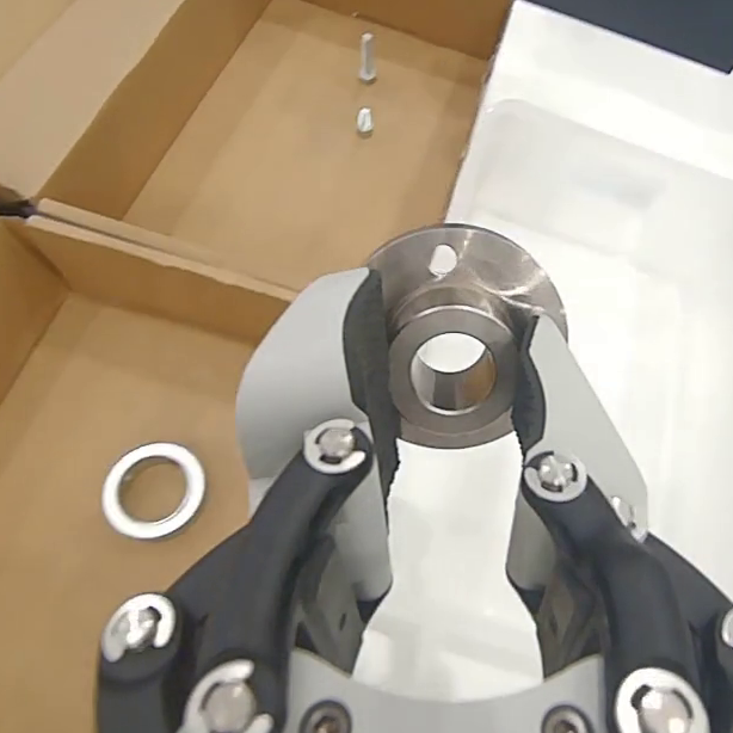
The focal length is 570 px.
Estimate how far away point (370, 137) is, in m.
0.447
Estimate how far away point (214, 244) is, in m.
0.383
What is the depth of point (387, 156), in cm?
44.2
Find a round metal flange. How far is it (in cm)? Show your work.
Location: (467, 291)
Endpoints: (455, 225), (492, 440)
Size in pixels = √((492 − 455)² + (440 − 225)²) = 218 px
True size ≈ 5.4 cm
Distance from the camera = focal length × true size / size in pixels = 570 × 5.4 / 218 = 14.1 cm
